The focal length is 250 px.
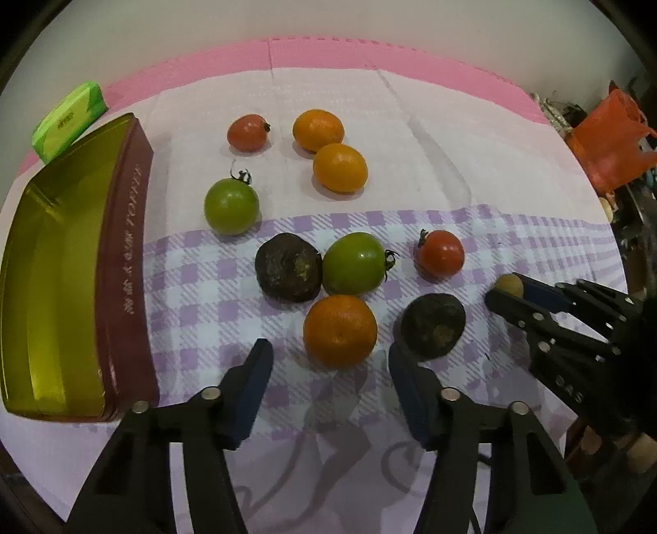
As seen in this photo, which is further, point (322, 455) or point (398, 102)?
point (398, 102)

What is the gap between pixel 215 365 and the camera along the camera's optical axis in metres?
0.128

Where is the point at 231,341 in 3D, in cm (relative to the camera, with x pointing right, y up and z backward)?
(-5.6, -3.7, -13.4)

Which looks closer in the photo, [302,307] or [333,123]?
[302,307]

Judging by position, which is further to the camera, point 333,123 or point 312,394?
point 333,123

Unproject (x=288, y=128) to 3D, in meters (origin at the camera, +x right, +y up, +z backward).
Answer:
(-0.037, 0.135, -0.198)

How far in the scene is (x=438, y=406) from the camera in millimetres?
70

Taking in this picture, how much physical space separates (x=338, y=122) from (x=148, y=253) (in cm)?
17.2

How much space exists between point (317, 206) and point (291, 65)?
245 millimetres

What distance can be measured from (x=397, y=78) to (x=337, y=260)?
30.9cm

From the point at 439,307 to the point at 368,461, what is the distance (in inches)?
3.96

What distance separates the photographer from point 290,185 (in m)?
0.176

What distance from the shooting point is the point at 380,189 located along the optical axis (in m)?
0.184

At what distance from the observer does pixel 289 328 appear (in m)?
0.142

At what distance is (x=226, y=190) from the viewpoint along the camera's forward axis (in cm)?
13.1

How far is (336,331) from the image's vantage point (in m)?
0.117

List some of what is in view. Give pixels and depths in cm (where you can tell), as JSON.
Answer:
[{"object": "pink mat", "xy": [329, 54]}, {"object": "dark round fruit", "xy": [433, 327], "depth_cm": 12.6}, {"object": "orange bag", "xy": [612, 140]}, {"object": "green tissue pack", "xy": [68, 119]}]

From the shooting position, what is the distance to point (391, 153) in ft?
0.656
